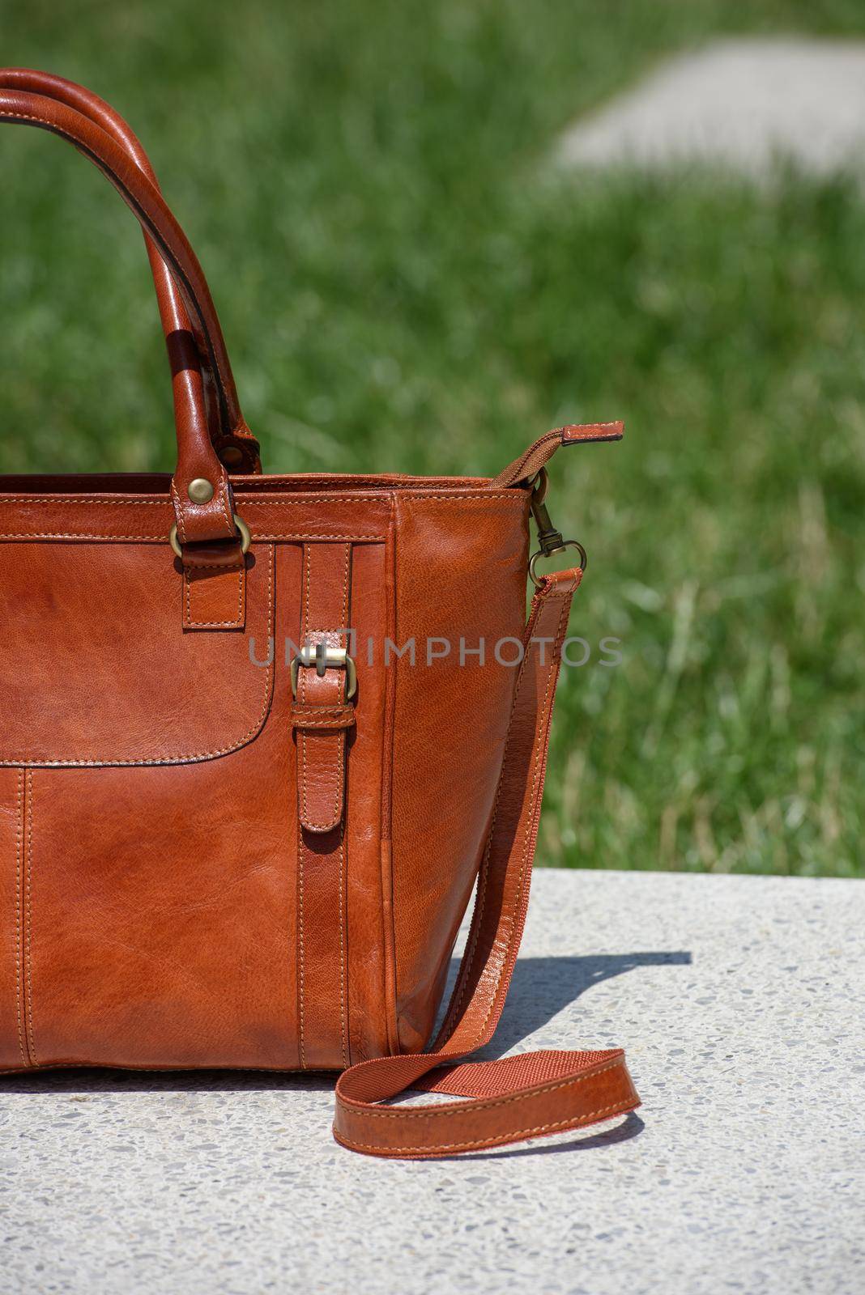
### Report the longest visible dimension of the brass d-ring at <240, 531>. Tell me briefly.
0.040 m or so.

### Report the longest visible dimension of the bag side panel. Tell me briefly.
0.272 m or so.

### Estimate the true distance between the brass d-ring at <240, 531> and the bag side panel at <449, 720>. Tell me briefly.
~0.138 m

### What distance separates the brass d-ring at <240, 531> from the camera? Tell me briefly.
Roughly 0.984 m.

